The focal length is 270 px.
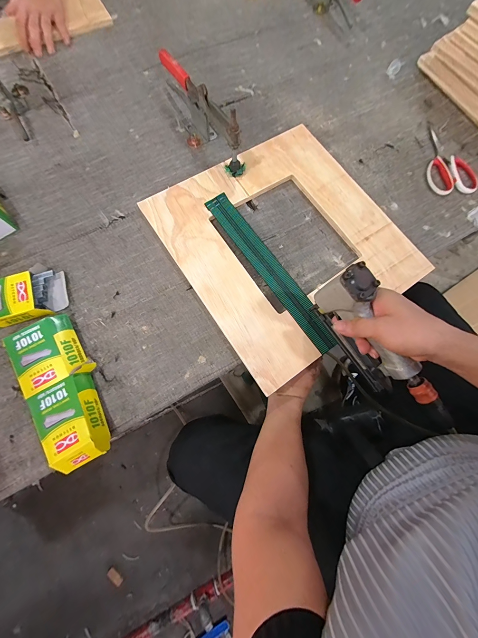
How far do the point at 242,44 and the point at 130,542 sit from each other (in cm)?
141.9

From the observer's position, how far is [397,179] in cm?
58.7

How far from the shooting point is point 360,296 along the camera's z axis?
346mm

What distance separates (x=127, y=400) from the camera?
0.45m

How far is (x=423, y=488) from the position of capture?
0.970 feet

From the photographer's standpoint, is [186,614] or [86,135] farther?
[186,614]

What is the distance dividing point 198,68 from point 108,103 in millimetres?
236

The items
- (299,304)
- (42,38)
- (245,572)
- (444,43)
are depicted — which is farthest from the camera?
(42,38)

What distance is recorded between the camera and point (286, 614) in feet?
0.71

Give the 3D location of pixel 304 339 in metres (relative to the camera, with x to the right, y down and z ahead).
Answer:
(0.114, 0.035, 0.474)

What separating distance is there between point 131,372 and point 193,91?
55.0 centimetres

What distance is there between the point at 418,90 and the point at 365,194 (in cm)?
35.0

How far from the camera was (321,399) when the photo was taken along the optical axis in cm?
96.6

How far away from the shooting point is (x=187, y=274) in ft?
1.66

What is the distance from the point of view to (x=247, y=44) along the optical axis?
68.2cm

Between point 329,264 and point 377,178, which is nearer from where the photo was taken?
point 329,264

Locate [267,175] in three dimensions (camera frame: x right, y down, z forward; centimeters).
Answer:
(5.8, -29.6, 56.4)

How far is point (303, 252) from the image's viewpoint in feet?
1.75

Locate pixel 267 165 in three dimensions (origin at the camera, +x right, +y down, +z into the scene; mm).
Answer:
(60, -322, 571)

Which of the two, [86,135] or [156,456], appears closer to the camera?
[86,135]

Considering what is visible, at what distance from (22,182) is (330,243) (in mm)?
636

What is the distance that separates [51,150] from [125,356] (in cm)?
48.2

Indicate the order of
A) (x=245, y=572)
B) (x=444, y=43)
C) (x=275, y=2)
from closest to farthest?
(x=245, y=572) → (x=444, y=43) → (x=275, y=2)
